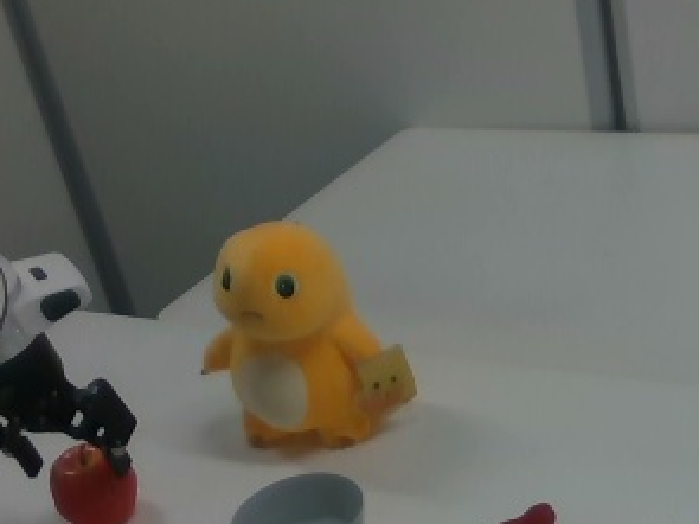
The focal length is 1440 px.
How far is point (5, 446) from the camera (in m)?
1.31
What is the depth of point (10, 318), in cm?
116.9
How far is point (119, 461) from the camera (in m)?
1.30
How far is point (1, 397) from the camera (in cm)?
121.4
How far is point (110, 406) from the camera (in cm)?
125.7
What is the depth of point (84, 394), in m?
1.24
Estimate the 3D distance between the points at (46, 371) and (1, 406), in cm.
4.8
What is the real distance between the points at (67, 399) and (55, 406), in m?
0.01
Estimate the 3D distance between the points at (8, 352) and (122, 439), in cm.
13.5
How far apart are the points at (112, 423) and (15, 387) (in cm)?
8.9
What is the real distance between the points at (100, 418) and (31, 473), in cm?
13.0
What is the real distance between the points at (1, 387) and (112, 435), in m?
0.11
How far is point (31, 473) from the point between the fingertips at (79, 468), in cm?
4.5
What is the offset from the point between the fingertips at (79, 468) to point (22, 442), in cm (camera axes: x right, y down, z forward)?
-4.9, -2.4, -1.0
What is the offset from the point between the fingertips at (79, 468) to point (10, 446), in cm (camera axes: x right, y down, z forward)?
-5.5, -2.0, -2.7
